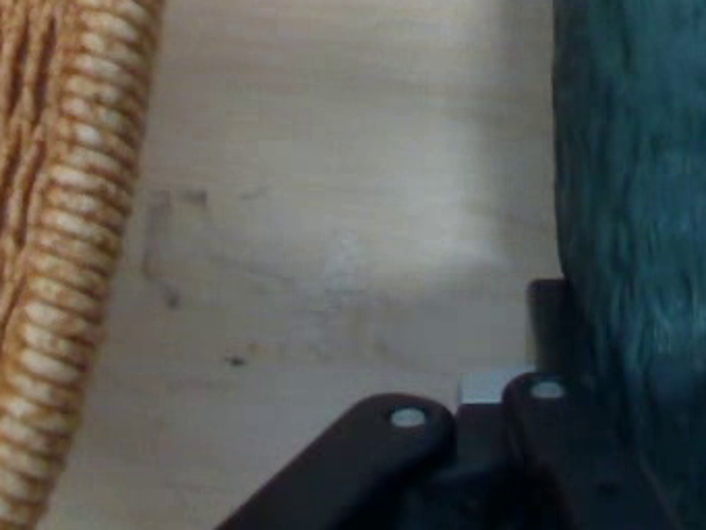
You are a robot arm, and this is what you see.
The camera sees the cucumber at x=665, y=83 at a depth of 16.9 centimetres.
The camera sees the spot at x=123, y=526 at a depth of 21.3 centimetres.
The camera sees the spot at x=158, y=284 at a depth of 21.7 centimetres.
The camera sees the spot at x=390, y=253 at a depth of 21.3 centimetres.
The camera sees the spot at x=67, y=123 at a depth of 15.1 centimetres.
